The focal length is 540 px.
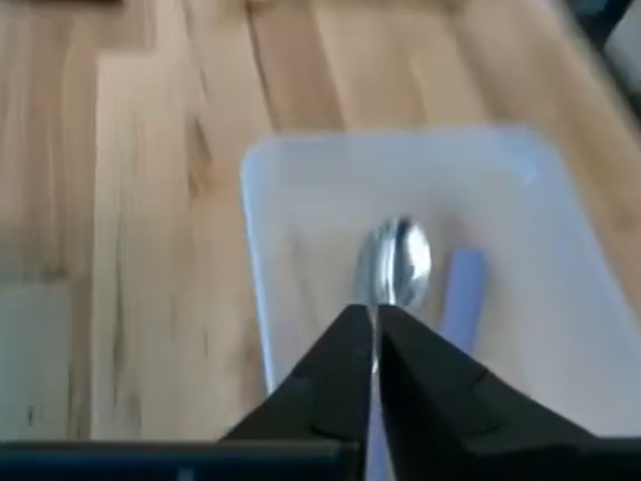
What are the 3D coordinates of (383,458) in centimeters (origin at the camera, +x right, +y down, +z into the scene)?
(2.5, 8.6, 21.2)

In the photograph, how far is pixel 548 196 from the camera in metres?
0.30

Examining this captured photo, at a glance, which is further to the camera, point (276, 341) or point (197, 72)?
point (197, 72)

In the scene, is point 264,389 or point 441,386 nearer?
point 441,386

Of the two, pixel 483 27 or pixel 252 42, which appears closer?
pixel 252 42

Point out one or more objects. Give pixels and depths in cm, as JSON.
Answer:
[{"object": "silver spoon", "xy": [396, 258], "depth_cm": 24.8}]

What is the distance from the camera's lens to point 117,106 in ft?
0.94

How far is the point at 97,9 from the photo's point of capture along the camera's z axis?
1.060ft

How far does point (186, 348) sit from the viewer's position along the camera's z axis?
0.23 m

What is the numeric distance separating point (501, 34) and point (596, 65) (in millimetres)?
67

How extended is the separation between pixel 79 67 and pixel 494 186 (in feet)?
0.78

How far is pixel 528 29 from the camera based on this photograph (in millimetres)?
370

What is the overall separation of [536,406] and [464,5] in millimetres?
367

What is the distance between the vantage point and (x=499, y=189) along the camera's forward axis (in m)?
0.29

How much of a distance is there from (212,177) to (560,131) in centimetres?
20.8

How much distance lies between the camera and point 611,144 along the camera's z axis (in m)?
0.32

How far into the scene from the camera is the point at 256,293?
0.796 feet

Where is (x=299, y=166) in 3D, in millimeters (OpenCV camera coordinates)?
(-11, -39, 282)
